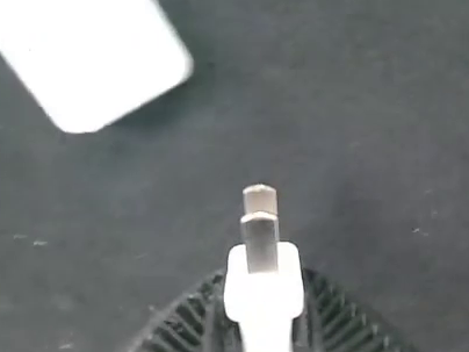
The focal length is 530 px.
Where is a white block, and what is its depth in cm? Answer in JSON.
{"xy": [70, 21], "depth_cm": 11.2}
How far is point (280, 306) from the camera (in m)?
0.114
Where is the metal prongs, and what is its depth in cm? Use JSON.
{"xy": [259, 213], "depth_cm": 11.3}
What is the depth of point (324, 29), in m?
0.139
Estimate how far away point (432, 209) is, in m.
0.161
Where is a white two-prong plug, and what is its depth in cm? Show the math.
Position in the image: (262, 301)
Opposite edges: (224, 305), (303, 305)
Apparent size = 303 - 224 = 79 px
True size ≈ 1.7 cm
Distance = focal length × true size / apparent size = 530 × 1.7 / 79 = 11.4 cm
